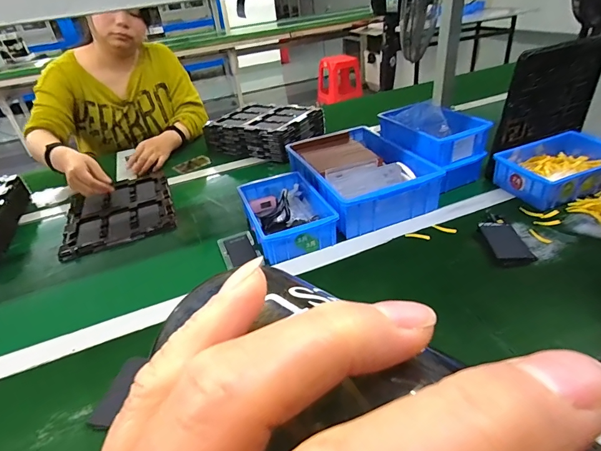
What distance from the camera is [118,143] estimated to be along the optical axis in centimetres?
115.3

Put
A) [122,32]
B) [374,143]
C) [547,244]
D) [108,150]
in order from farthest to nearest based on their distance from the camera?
[108,150] > [122,32] > [374,143] > [547,244]

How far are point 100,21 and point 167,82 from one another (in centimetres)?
23.9

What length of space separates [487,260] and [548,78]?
1.412ft

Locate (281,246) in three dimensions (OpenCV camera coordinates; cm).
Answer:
(-3.1, 3.4, 59.8)

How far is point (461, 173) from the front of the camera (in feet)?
2.510

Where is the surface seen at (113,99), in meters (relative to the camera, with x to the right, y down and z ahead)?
(-0.563, -0.381, 1.107)

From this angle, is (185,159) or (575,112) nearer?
(575,112)

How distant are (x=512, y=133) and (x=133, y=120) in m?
1.056

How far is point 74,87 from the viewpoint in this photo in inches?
41.36

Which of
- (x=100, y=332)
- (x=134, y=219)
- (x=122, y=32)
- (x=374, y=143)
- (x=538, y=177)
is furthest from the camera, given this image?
(x=122, y=32)

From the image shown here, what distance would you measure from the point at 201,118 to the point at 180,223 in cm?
55.4

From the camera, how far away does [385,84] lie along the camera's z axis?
183.0 centimetres

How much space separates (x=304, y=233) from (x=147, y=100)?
0.851 m

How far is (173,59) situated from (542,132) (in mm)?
1073

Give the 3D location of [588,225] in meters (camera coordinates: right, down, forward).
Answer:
(0.513, 0.001, 0.655)

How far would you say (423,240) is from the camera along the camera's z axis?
63.6cm

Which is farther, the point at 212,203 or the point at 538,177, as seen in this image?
the point at 212,203

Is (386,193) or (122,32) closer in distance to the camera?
(386,193)

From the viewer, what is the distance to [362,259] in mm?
583

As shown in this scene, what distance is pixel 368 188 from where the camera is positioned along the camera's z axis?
0.662 m

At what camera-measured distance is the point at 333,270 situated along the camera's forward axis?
58.4 centimetres

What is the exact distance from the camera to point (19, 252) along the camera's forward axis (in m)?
0.766
